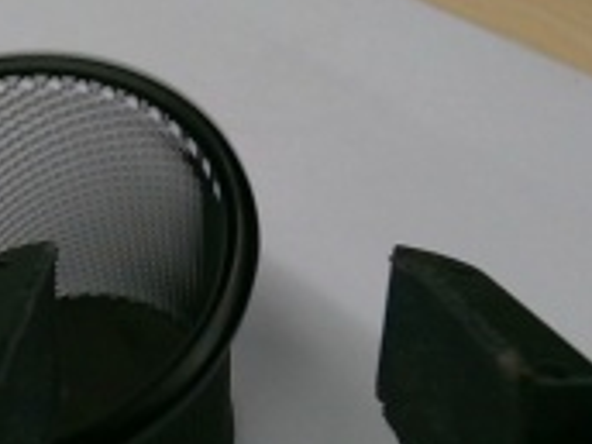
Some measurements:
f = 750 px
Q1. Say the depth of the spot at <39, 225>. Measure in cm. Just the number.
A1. 18

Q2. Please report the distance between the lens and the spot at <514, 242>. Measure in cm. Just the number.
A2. 26

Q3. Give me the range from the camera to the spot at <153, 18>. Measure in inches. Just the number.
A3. 12

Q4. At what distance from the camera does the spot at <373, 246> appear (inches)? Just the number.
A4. 10

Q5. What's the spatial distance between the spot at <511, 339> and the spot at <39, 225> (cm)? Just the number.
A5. 13

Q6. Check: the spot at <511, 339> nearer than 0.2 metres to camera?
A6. yep

